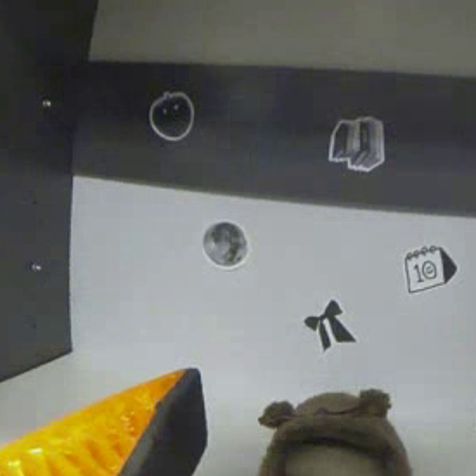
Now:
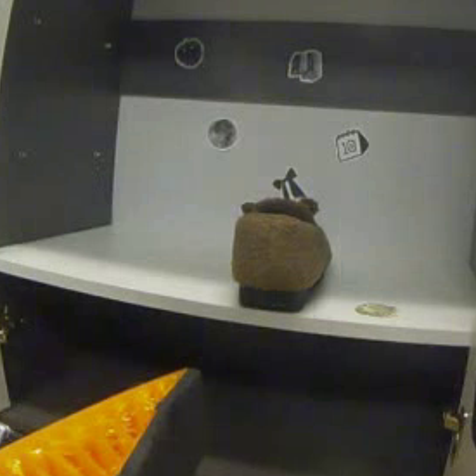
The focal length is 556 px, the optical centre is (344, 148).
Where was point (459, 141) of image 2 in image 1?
out of view
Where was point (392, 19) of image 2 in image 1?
out of view
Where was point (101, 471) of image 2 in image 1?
on the gripper
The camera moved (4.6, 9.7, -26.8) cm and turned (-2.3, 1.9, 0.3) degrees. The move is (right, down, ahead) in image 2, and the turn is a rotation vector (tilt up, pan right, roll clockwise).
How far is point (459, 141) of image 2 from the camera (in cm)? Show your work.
Same point in image 1: out of view, so can't triangulate
Estimated depth ≈ 69.0 cm
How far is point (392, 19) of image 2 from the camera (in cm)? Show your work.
Same point in image 1: out of view, so can't triangulate
Estimated depth ≈ 70.3 cm
